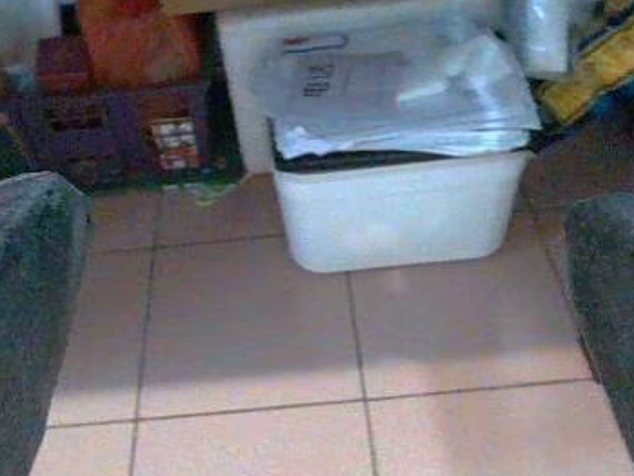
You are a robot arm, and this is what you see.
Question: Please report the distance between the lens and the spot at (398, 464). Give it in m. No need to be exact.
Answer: Approximately 0.86 m.

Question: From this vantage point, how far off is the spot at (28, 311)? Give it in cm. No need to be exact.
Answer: Approximately 8 cm.

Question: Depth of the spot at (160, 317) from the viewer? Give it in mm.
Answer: Approximately 1009 mm.

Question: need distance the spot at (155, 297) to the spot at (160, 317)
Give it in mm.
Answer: Approximately 37 mm.

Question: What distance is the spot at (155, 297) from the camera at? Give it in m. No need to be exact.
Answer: Approximately 1.03 m.

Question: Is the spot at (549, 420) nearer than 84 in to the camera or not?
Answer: Yes.

